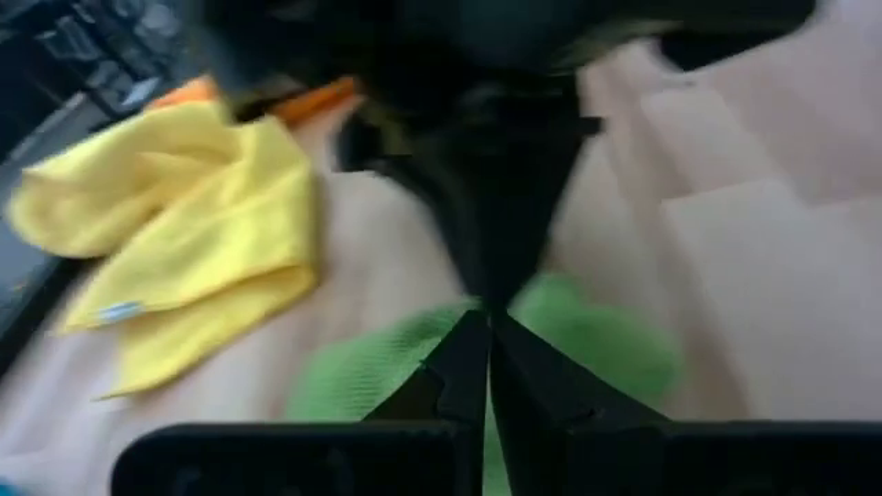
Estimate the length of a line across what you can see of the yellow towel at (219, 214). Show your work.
Actual span ≈ 14.3 cm
Endpoints: (94, 276), (310, 170)
Span in the image = √((310 − 94)² + (276 − 170)²) = 241 px
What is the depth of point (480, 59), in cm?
8.5
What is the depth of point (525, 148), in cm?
12.8
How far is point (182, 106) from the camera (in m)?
0.319
